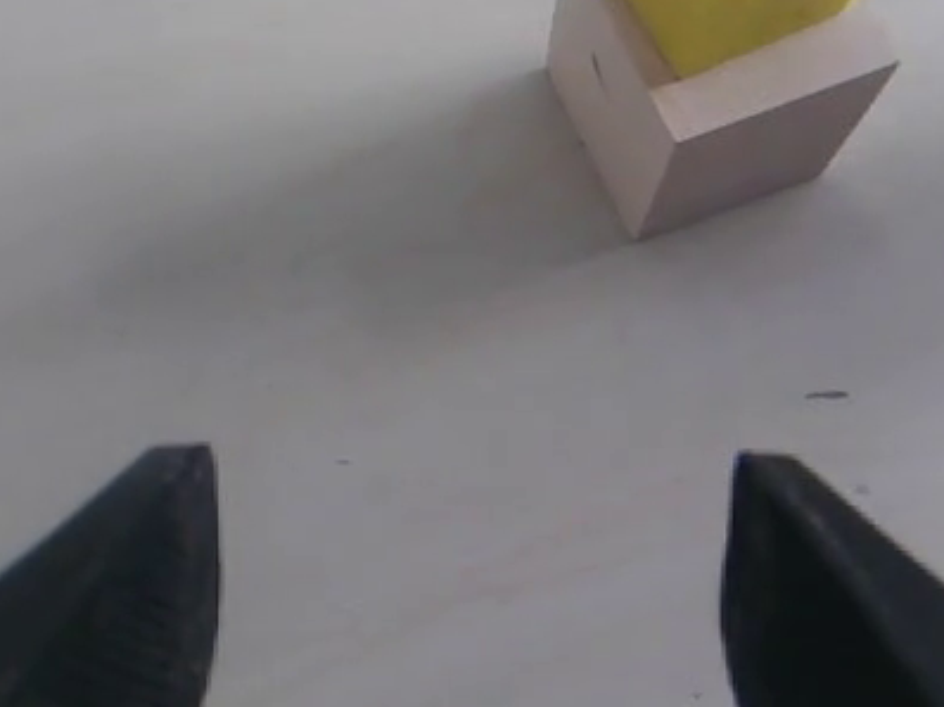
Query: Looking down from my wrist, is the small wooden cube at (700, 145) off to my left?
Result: No
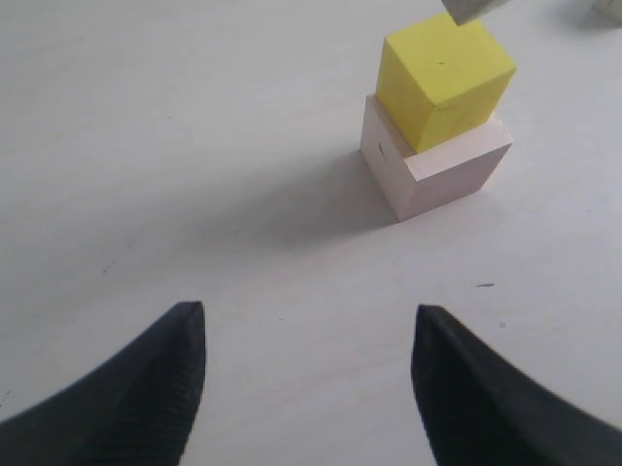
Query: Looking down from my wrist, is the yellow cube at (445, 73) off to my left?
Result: No
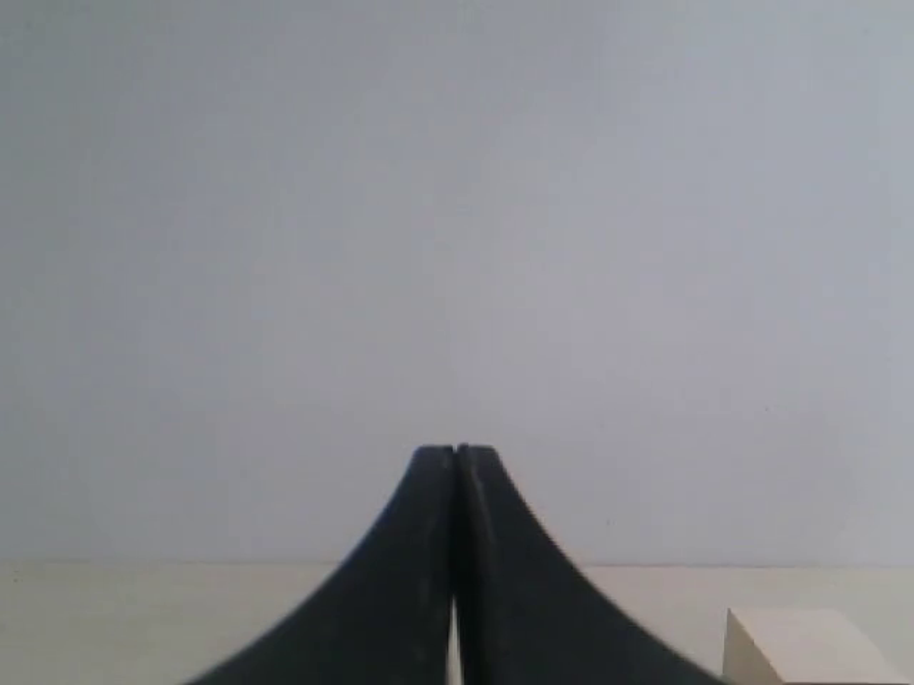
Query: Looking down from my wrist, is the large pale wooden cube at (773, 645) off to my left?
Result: No
